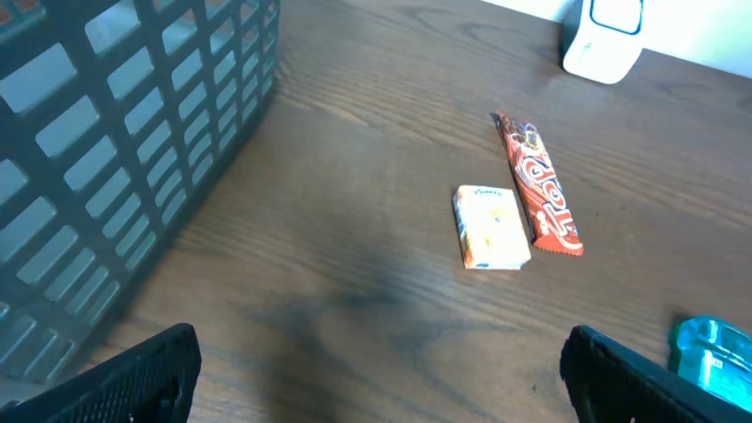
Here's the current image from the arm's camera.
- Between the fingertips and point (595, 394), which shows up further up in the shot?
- The fingertips are further up in the shot.
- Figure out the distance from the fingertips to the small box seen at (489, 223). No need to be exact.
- The gap from the gripper tips to the small box seen at (489, 223) is around 0.26 m.
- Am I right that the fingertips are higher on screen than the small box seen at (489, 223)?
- No.
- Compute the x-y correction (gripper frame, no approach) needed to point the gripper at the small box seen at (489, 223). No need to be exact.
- To line the gripper up with the small box seen at (489, 223) in its own frame, it should move 0.10 m to the right and 0.08 m down.
